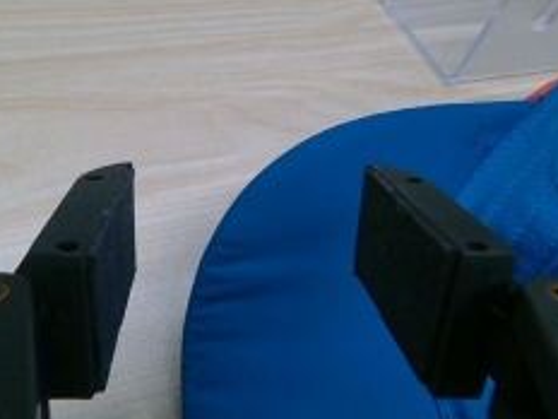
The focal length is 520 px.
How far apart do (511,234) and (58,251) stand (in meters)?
0.13

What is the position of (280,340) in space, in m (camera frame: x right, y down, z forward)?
(0.000, 0.035, 0.139)

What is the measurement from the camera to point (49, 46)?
0.20 metres

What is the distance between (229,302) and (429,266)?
0.06 meters

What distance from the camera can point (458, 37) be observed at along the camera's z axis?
0.26 meters

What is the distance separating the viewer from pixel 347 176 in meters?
0.14

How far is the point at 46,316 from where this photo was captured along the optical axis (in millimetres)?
73

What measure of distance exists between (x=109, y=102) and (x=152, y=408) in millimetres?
111

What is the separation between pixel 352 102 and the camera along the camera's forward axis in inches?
8.58

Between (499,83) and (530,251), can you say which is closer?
(530,251)

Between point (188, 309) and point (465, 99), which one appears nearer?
point (188, 309)

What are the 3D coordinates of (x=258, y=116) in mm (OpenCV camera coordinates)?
(-8, -35, 201)

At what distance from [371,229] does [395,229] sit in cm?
1.1

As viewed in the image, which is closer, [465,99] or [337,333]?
[337,333]

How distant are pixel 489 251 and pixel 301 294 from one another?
7.0 centimetres

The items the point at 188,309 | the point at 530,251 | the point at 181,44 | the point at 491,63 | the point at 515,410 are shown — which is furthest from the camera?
the point at 491,63

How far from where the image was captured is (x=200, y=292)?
131 mm

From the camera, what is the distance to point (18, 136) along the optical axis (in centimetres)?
16.9

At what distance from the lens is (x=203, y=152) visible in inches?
7.24

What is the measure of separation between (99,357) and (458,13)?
25.4cm

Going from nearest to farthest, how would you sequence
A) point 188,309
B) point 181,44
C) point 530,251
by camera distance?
point 188,309 < point 530,251 < point 181,44

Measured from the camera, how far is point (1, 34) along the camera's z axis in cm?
19.4

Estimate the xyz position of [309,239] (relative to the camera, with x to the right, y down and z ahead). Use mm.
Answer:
(8, 8, 143)
